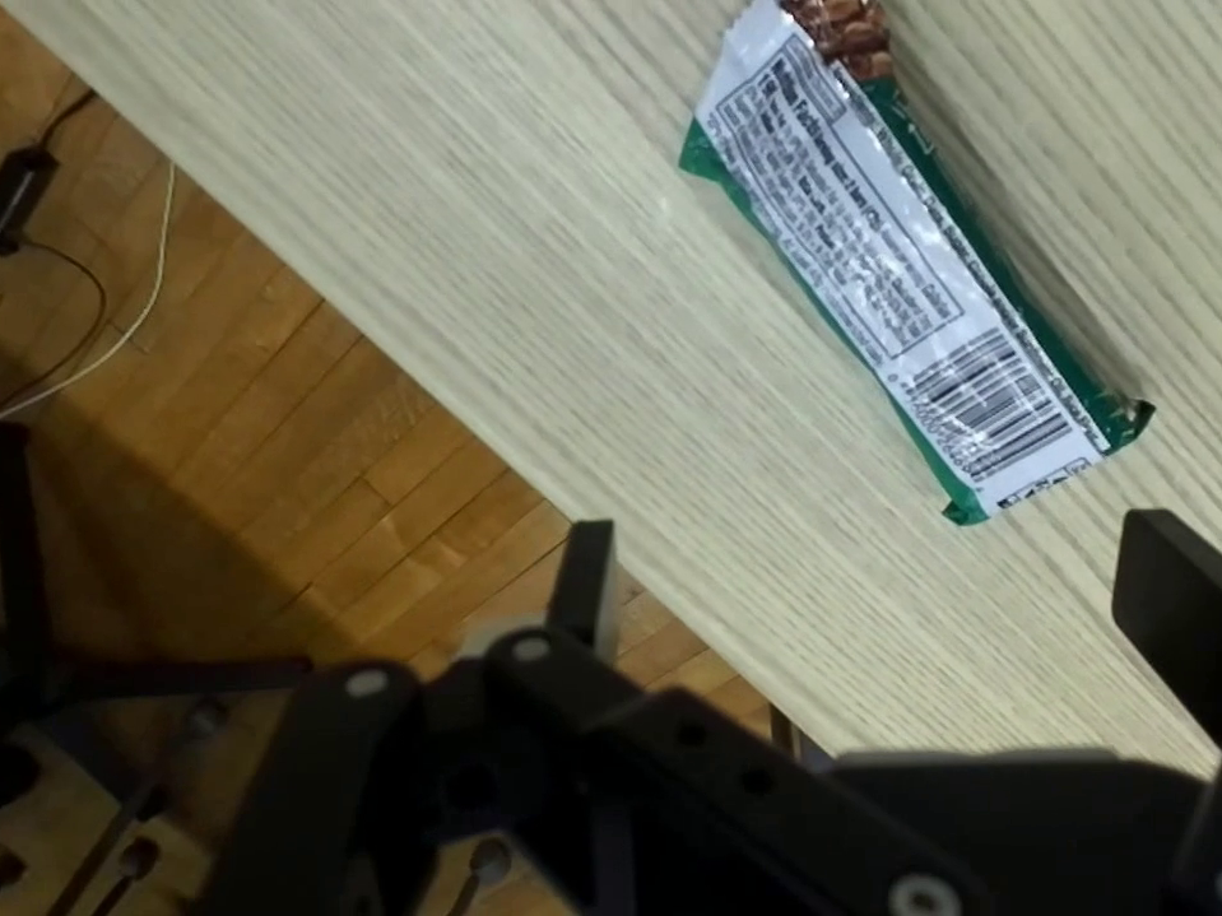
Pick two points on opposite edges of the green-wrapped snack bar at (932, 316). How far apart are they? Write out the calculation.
Physical size ≈ 12.3 cm
Edges: (719, 53), (1065, 480)
Size in pixels = √((1065 - 719)² + (480 - 53)²) = 550 px
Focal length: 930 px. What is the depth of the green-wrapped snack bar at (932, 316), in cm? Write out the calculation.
Distance from the camera = focal length × physical size / size in pixels = 930 × 12.3 / 550 = 20.8 cm
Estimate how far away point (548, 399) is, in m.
0.258
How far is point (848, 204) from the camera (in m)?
0.193
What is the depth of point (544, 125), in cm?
22.3
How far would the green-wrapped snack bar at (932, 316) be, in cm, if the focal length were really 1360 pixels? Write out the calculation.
Distance from the camera = focal length × physical size / size in pixels = 1360 × 12.3 / 550 = 30.4 cm
